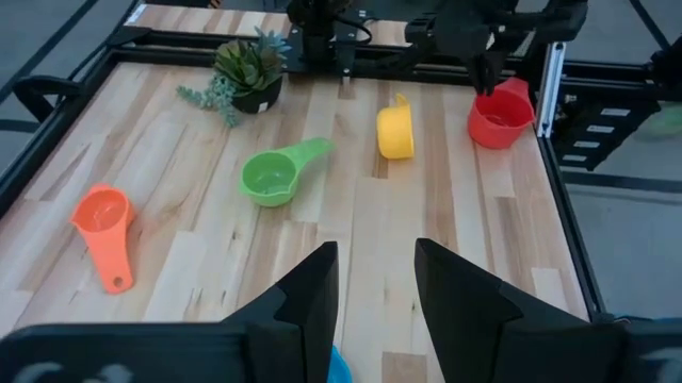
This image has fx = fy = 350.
**Tell me the coordinates of the orange cup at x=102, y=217 in the camera's frame of reference, where the axes are x right, y down, z forward, in centimetres.**
(-29.9, 2.7, 42.3)

**camera frame (x right, y down, z forward): where is the small potted plant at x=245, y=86 relative to the fingertip point, in centimetres?**
(-15.1, -17.5, 38.2)

